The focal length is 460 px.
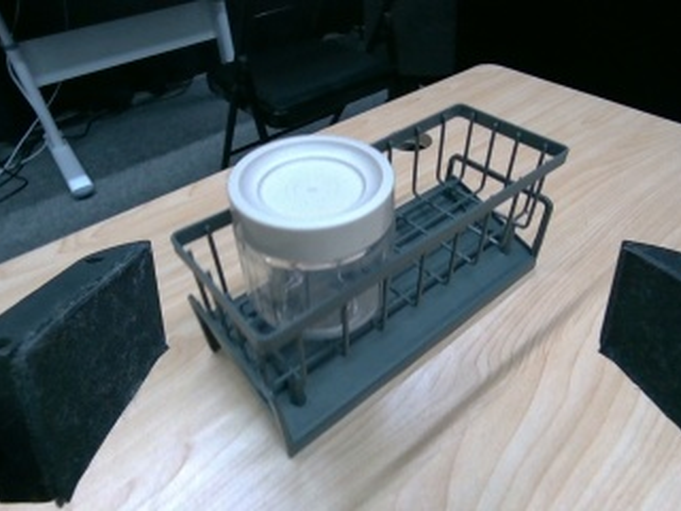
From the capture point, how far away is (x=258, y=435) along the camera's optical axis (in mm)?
263

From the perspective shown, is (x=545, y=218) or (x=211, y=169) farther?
(x=211, y=169)

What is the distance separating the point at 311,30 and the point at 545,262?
2269 millimetres

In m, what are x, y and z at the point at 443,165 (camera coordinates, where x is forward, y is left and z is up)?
(0.468, -0.105, 0.092)

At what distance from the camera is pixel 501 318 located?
319mm

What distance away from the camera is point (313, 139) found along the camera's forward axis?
24.1cm

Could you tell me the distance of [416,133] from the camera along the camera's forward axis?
318 mm

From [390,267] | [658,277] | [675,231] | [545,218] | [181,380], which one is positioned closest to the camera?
[658,277]

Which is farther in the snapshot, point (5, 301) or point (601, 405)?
point (5, 301)

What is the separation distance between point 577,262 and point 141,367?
0.36 metres

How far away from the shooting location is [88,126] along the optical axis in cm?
190.3

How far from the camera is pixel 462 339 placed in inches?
12.08

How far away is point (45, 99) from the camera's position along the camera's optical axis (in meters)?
1.78

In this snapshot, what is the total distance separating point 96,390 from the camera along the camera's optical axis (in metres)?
0.06

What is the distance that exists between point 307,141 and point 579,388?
0.22m

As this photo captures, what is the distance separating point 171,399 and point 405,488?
0.15 m

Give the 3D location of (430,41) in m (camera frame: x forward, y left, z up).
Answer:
(1.409, -0.279, 0.658)
